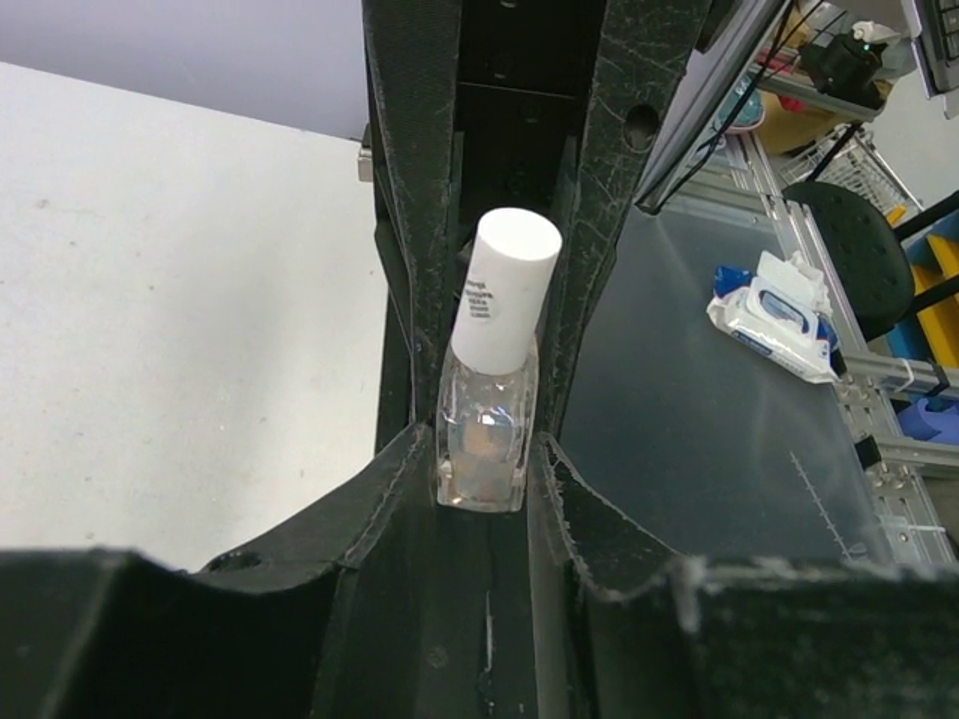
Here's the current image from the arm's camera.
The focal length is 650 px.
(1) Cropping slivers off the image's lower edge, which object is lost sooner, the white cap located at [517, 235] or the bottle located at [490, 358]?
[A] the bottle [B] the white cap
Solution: [A] the bottle
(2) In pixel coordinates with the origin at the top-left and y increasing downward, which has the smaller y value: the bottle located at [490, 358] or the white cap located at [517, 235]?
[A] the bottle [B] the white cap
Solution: [B] the white cap
